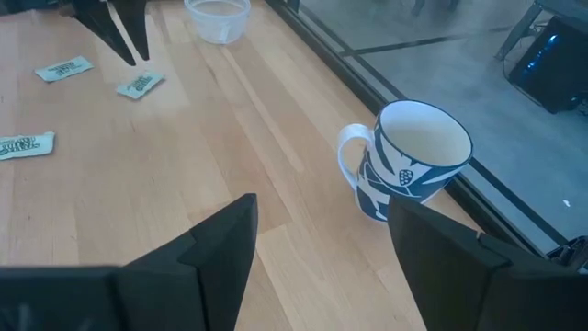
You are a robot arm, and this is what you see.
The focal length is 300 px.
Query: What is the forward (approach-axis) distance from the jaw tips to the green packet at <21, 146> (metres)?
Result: 0.203 metres.
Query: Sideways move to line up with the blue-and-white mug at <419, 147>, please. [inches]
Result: Right 4.6 inches.
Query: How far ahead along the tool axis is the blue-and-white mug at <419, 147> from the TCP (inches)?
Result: 7.8 inches.
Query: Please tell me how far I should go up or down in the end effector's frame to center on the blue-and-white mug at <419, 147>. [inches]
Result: Down 1.4 inches.
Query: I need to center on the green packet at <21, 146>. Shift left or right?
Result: Left.
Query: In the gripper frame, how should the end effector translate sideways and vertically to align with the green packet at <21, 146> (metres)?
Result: Left 0.300 metres / down 0.035 metres.
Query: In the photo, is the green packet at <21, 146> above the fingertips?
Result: Yes.
